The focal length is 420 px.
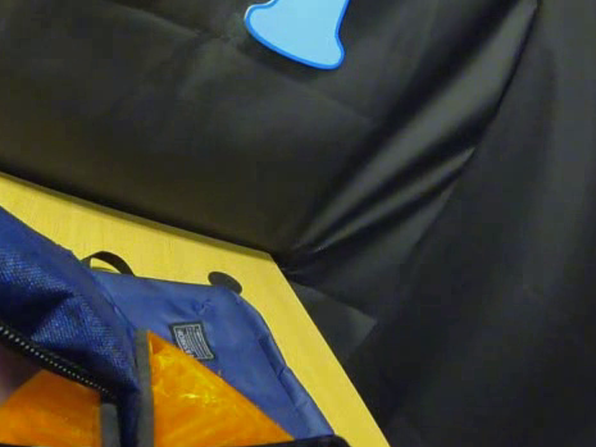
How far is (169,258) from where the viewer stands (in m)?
0.535

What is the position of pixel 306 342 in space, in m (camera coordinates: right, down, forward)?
(0.023, 0.183, 0.550)

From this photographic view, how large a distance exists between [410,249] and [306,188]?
32.2cm

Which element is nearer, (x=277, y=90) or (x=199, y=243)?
(x=277, y=90)

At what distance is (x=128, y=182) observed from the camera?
0.530 m

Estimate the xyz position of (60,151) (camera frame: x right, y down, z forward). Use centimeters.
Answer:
(-30.6, -10.4, 46.4)

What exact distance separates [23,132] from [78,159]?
87mm

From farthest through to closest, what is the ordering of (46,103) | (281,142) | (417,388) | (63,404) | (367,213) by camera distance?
(417,388) > (367,213) > (281,142) > (46,103) > (63,404)

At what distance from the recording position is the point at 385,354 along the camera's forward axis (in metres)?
0.884

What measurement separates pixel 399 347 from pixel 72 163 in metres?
0.776

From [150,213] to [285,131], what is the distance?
9.39 inches

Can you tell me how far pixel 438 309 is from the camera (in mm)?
825

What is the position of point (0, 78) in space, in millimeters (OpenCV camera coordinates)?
(-349, -197, 370)

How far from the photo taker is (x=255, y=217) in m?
0.648

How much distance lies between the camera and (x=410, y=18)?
0.561 metres

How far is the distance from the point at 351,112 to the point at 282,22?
186 millimetres

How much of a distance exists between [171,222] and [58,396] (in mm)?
525

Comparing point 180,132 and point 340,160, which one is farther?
point 340,160

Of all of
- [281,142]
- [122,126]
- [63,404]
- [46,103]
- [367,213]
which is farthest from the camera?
[367,213]

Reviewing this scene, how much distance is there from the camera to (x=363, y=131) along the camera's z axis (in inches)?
24.79

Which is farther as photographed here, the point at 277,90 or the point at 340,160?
the point at 340,160

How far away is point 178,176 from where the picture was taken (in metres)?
0.553

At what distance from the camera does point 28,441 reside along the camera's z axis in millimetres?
73
